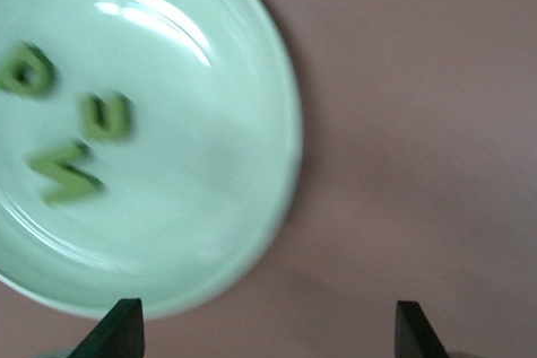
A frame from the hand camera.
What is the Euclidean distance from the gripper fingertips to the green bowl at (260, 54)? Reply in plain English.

Distance from the claw tips to the green bowl at (260, 54) is estimated at 11.7 centimeters.

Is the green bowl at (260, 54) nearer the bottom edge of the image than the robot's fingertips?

No.

